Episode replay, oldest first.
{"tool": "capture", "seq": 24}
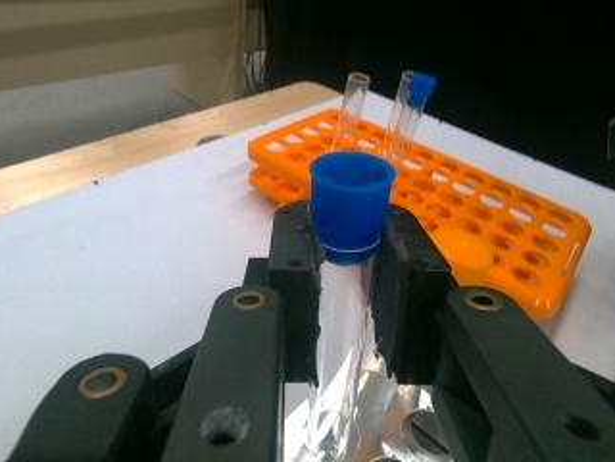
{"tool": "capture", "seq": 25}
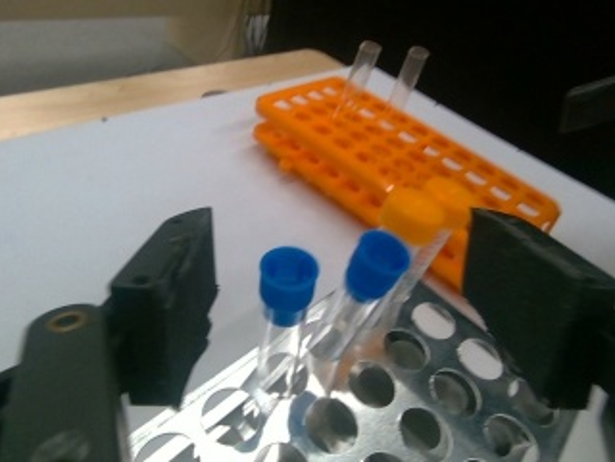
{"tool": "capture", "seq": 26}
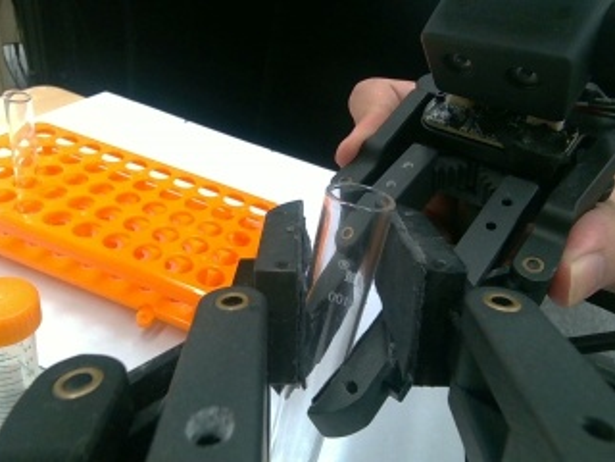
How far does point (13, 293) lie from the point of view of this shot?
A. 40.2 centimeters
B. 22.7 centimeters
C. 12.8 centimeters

C

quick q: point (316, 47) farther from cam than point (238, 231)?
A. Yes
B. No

A

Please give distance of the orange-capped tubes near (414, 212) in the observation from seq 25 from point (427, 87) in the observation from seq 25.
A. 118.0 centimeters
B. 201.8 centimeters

A

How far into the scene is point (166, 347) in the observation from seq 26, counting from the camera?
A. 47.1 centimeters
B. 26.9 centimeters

B

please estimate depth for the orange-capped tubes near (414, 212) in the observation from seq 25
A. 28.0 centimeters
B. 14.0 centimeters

B

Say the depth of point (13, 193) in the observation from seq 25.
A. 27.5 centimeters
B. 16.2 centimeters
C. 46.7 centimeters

A

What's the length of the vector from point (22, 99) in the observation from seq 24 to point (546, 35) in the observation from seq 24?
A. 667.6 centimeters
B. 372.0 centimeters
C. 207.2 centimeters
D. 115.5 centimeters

C

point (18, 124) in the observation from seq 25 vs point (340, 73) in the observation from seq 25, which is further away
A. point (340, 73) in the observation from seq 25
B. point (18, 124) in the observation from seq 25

A

